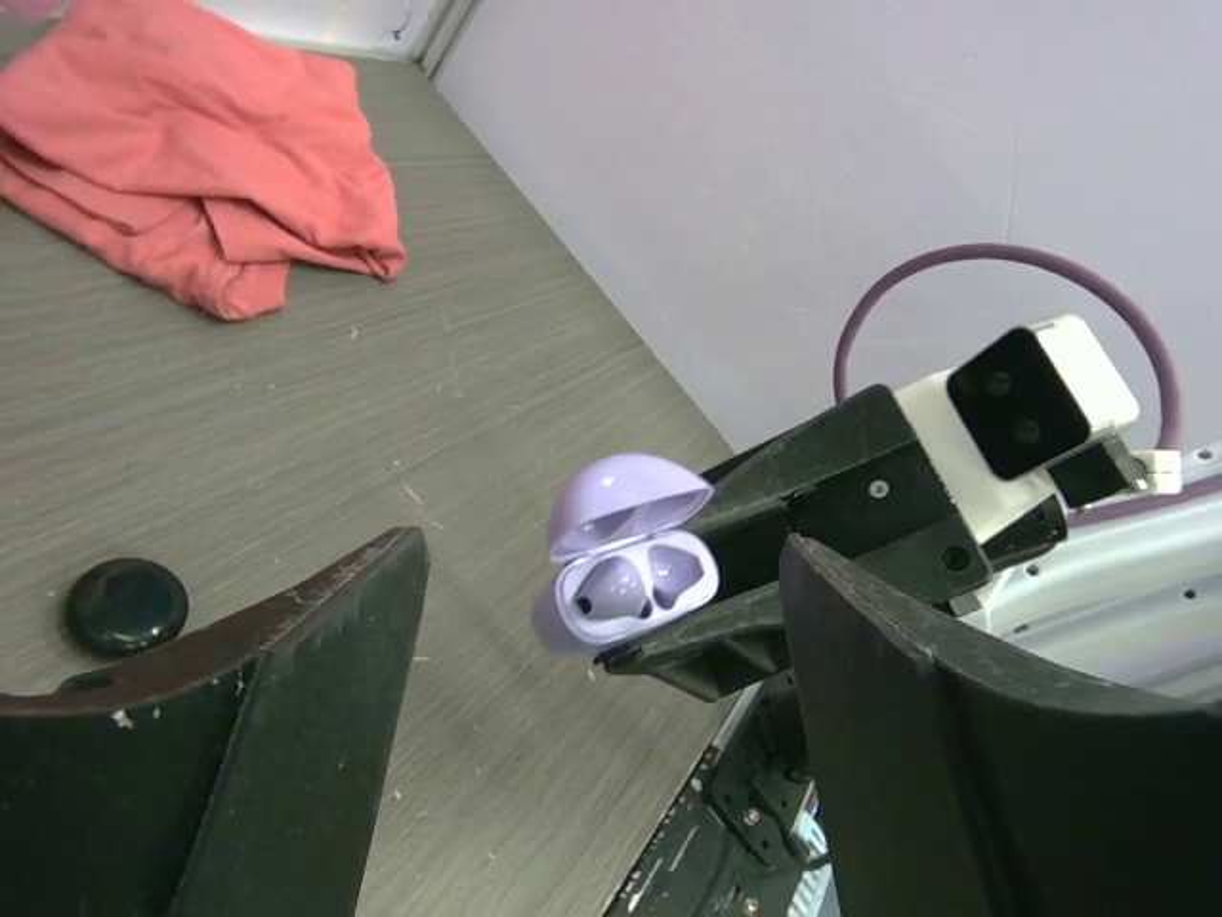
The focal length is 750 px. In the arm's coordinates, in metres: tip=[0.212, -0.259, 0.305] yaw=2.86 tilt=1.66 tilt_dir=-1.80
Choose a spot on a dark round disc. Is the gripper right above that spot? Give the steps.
Dark round disc: at (125, 610)
Where the gripper would land: (213, 891)
Error right in the image ≈ -0.080 m
Error up in the image ≈ 0.094 m
Image right, in the arm's axes = (cos(yaw), sin(yaw)) = (cos(2.86), sin(2.86)) = (-0.961, 0.278)
Image up, in the arm's axes = (-sin(yaw), cos(yaw)) = (-0.278, -0.961)
Move = error right × image right + error up × image up = -0.080 × (-0.961, 0.278) + 0.094 × (-0.278, -0.961) = (0.051, -0.113) m
New position = tip + move = (0.212, -0.259) + (0.051, -0.113) = (0.263, -0.372) m
Distance to move = √(0.051² + (-0.113)²) = 0.124 m
Lined up (within 0.02 m)? 0.124 ≥ 0.02, so no
